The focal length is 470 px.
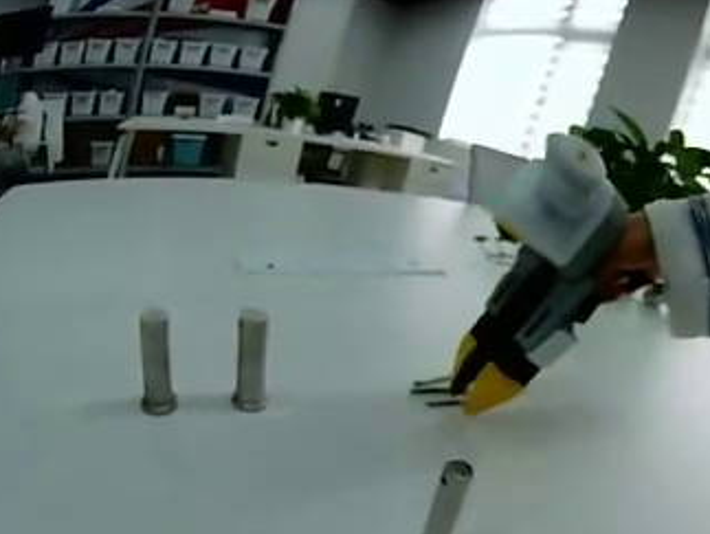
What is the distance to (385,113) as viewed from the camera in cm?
525.8

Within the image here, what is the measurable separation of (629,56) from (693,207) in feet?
9.753

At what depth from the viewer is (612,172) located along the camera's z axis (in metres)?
0.803

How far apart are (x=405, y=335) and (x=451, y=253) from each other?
1.170ft

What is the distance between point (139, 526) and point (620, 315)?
72.5 cm

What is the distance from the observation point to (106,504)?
0.201 metres

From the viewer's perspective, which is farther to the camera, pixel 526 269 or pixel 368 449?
pixel 526 269

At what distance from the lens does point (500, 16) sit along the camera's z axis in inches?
148.60

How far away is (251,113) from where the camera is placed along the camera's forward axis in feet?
15.464

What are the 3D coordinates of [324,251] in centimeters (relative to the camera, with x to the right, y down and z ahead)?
(-4.3, -2.2, 65.5)

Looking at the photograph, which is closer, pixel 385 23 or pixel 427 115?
pixel 427 115

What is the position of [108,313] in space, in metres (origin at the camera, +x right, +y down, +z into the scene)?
(-0.232, 0.028, 0.393)

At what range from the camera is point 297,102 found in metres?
3.185

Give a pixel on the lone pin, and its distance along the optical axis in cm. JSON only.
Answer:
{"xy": [442, 513], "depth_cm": 18.4}

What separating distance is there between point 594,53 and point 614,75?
406 millimetres

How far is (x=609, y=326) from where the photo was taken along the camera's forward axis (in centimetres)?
60.0

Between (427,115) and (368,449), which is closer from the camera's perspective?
(368,449)

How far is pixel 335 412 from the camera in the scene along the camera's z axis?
0.312 meters
